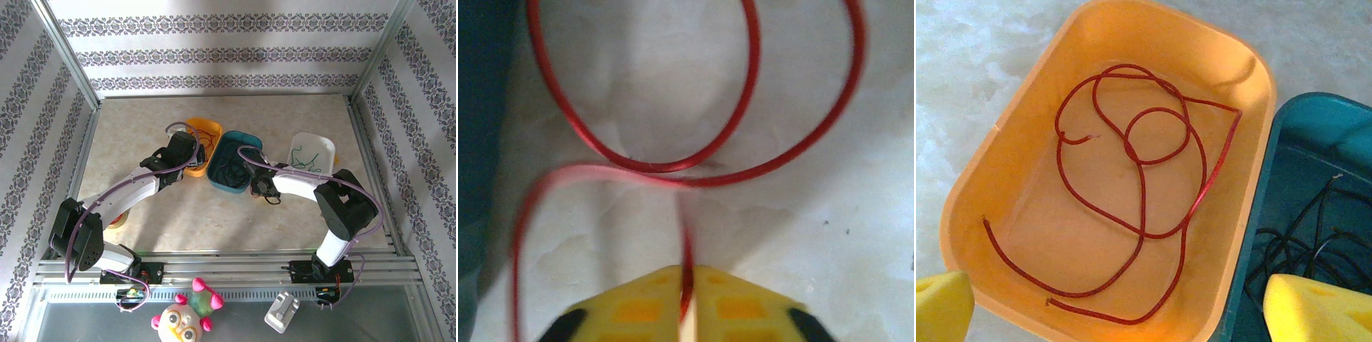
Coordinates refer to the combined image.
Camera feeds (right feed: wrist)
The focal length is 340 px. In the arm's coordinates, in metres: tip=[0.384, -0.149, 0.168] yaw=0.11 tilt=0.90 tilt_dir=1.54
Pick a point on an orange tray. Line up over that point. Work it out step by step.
Orange tray: at (1019, 131)
Going straight down, the gripper lands at: (1081, 308)
Error right in the picture ~ -0.049 m
Error up in the picture ~ 0.109 m
Picture right, in the arm's axes = (cos(yaw), sin(yaw)) = (cos(0.11), sin(0.11)) = (0.994, 0.110)
Picture up, in the arm's axes = (-sin(yaw), cos(yaw)) = (-0.110, 0.994)
Move = error right * picture right + error up * picture up = -0.049 * (0.994, 0.110) + 0.109 * (-0.110, 0.994) = (-0.061, 0.103) m
New position = tip + move = (0.384, -0.149) + (-0.061, 0.103) = (0.323, -0.046) m
Distance to move = sqrt((-0.061)**2 + 0.103**2) = 0.120 m
Already lined up (within 0.02 m)? 0.120 >= 0.02, so no
